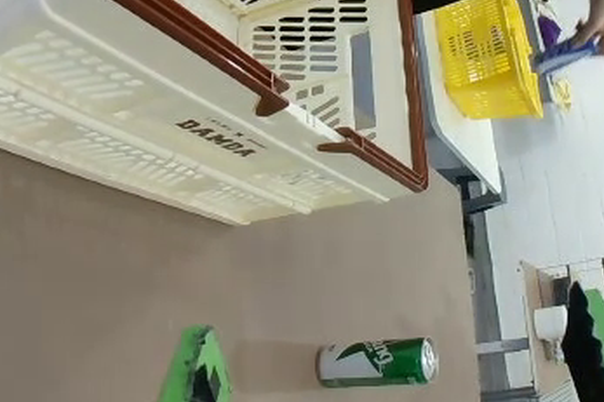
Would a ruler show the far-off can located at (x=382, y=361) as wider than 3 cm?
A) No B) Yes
B)
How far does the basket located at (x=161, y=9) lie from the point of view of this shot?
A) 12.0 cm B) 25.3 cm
B)
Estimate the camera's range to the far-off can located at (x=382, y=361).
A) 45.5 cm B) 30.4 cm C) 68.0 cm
C)
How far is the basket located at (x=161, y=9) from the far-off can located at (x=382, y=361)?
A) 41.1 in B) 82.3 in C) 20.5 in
C)
